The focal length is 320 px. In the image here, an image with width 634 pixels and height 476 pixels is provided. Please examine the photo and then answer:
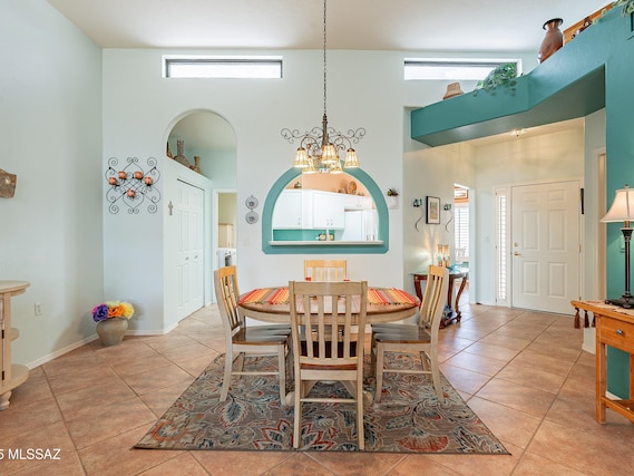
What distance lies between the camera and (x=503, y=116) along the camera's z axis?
338 centimetres

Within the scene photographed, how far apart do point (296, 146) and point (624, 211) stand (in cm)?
303

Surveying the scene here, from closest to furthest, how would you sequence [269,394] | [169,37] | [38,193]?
[269,394] → [38,193] → [169,37]

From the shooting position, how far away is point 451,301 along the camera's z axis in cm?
451

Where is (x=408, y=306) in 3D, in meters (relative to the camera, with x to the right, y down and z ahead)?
(0.63, 0.47, 2.24)

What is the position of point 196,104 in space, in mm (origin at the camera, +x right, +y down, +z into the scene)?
(-1453, -1614, 3931)

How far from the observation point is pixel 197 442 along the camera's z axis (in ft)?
6.20

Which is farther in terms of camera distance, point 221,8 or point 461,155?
point 461,155

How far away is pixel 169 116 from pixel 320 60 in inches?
76.3

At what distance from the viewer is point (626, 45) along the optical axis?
85.8 inches

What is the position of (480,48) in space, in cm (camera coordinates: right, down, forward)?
(201, -232, 397)

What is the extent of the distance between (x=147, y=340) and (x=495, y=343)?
391 cm

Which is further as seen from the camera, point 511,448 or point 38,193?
point 38,193

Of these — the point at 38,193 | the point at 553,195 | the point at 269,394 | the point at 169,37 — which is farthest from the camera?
the point at 553,195

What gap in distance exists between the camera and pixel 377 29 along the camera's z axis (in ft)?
11.8

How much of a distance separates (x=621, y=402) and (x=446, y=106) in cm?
316

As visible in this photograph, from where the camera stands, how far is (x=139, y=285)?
3.90m

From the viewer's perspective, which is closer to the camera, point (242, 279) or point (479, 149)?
point (242, 279)

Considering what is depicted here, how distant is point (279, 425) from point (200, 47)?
4149mm

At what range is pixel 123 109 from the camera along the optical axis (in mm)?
3907

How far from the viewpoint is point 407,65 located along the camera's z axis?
13.6 ft

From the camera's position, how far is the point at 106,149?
3.89 m

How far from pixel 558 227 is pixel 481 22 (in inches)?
124
